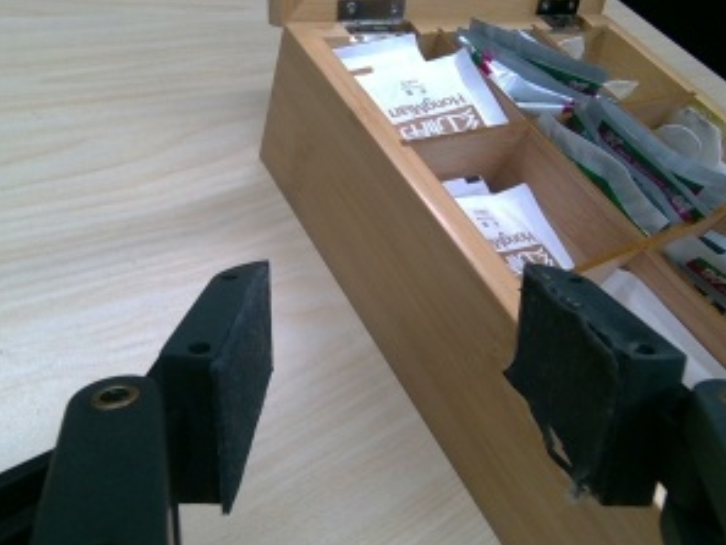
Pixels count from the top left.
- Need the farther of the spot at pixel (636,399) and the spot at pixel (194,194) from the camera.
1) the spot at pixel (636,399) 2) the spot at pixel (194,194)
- 2
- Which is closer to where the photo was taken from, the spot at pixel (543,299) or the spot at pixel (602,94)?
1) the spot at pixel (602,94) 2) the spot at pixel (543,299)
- 2
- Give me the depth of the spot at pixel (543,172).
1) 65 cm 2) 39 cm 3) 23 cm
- 3
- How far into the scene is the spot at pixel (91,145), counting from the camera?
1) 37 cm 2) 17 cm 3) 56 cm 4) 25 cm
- 4
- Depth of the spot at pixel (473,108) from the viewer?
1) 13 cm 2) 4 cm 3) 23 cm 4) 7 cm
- 3
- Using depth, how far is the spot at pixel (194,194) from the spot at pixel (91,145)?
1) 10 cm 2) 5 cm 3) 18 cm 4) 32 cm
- 2
